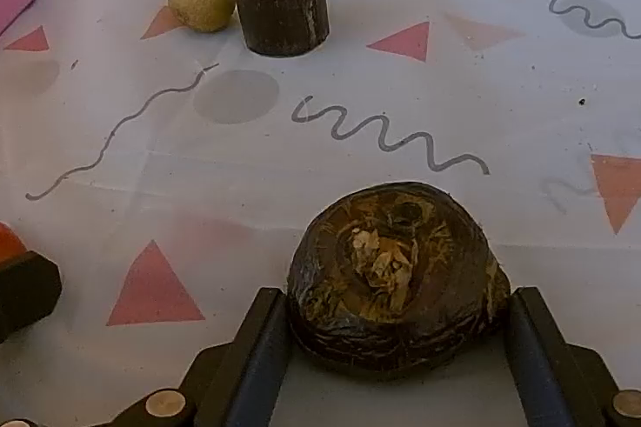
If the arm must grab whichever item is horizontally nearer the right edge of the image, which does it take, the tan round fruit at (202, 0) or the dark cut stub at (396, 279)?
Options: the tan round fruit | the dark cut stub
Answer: the dark cut stub
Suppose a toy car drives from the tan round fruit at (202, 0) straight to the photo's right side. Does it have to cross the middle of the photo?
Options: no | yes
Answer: yes
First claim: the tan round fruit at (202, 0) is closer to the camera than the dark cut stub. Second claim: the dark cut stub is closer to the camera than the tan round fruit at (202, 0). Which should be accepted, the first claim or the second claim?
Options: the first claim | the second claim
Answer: the second claim
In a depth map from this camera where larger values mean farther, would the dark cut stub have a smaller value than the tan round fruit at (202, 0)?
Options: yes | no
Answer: yes
